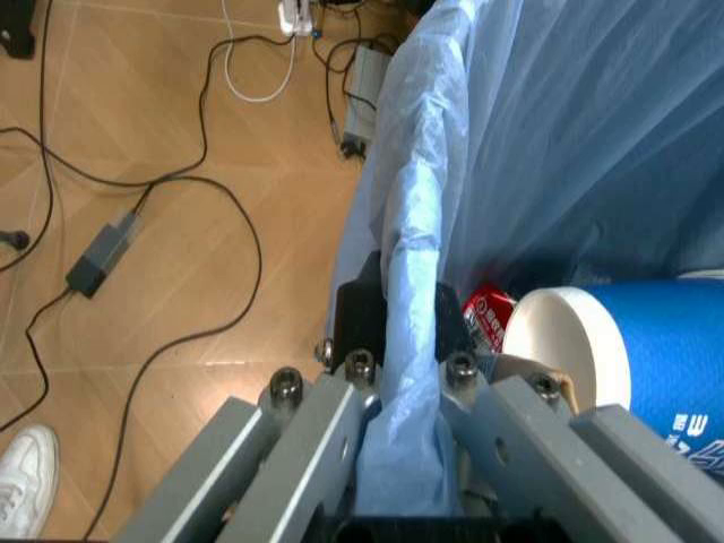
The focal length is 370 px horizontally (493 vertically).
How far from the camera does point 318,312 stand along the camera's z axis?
91.8 cm

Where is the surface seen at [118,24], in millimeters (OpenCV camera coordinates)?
(-695, -527, 1039)

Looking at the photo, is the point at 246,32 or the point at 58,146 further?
the point at 246,32

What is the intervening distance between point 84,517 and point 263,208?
24.30 inches

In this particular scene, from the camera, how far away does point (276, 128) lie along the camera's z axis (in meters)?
1.041

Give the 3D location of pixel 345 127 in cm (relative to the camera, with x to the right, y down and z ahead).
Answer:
(-4.6, -30.5, 104.0)

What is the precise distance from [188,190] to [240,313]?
0.285 meters

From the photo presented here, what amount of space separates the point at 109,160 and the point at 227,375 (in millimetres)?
518

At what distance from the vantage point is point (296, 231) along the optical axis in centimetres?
96.6

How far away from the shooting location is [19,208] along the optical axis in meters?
0.849

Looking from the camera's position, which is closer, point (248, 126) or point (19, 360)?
point (19, 360)

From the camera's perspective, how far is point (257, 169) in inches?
39.16

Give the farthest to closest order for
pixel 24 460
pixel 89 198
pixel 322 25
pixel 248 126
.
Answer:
pixel 322 25, pixel 248 126, pixel 89 198, pixel 24 460

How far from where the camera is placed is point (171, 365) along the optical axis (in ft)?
2.686

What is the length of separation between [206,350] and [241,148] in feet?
1.374

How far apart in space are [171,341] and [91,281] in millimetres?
197

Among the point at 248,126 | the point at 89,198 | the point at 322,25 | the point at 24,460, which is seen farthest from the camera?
the point at 322,25

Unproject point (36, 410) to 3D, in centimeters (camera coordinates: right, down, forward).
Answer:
(-66.7, 21.4, 74.6)

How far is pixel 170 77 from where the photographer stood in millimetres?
1022

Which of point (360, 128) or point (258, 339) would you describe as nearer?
point (258, 339)

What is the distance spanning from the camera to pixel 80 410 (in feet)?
2.495

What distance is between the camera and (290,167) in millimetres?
1014

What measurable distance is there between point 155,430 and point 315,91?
31.24 inches
